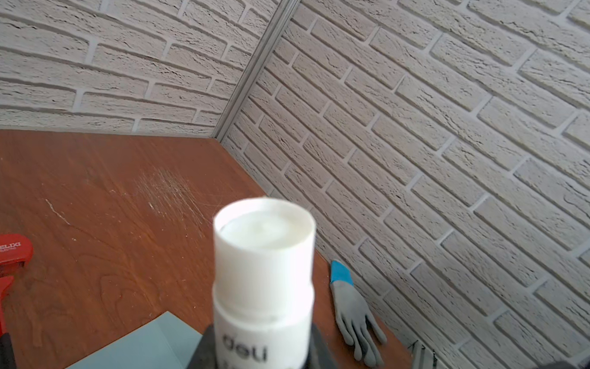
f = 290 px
Prompt: Now find how far the surface at 513,265 is from the surface at 461,66. Measure in mm.
Response: 377 millimeters.

Prompt: Does the surface at 390,39 sit beyond the 530 millimeters mark from the camera? Answer yes or no.
Response: Yes.

Prompt: Distance of the surface at 493,258 from the lens (mm)?
Response: 639 millimeters.

Prompt: How far away does the glue stick seen at 263,304 sit from the point where this was shot (mm)?
Response: 64 millimeters.

Prompt: Say how far the glue stick seen at 263,304 is from the surface at 390,39. Measure in mm.
Response: 725 millimeters.

